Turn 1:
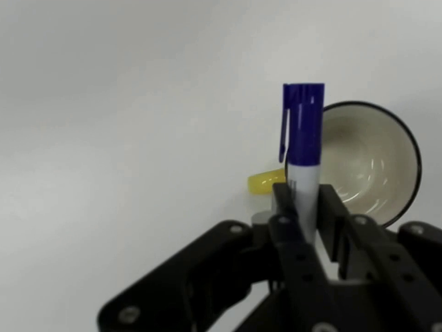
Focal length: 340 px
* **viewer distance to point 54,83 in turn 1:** 35.9 centimeters
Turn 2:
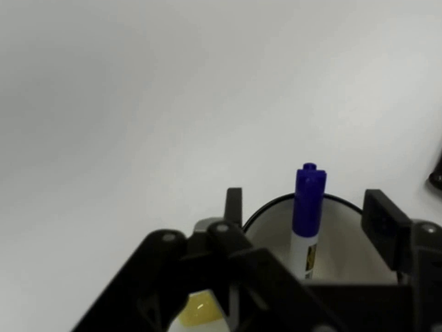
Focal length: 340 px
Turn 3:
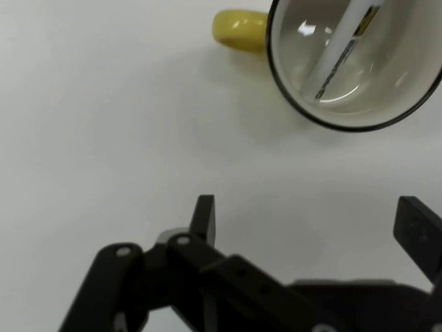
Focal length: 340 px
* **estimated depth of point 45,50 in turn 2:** 32.0 centimeters
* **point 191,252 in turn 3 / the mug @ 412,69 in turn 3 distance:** 16.3 centimeters
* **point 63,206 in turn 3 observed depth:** 29.1 centimeters
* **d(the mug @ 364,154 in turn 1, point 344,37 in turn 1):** 11.3 centimeters
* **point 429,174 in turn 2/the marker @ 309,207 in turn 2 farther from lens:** point 429,174 in turn 2
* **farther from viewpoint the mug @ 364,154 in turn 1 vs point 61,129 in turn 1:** point 61,129 in turn 1
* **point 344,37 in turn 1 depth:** 31.4 centimeters
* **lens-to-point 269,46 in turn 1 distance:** 32.5 centimeters
